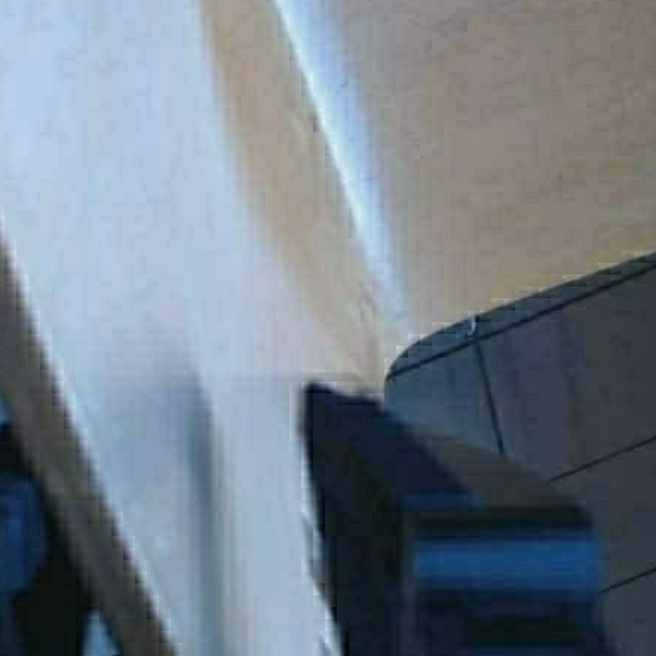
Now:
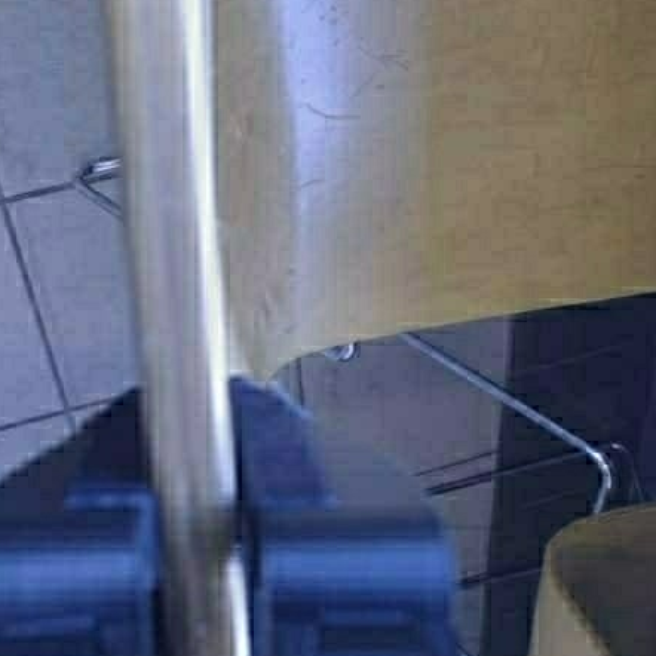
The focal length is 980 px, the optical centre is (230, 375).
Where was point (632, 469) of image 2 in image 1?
out of view
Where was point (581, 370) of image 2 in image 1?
out of view
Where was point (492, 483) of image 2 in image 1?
out of view
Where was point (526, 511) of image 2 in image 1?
out of view
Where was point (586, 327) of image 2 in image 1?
out of view
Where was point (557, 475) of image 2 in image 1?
out of view
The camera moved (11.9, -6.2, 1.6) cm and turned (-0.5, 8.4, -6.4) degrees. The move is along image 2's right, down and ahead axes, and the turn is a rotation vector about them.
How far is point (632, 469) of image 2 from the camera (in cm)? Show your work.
Match in image 1: out of view, so can't triangulate
Depth by eye: about 131.7 cm
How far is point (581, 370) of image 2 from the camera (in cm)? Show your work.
Match in image 1: out of view, so can't triangulate
Depth by eye: about 117.2 cm
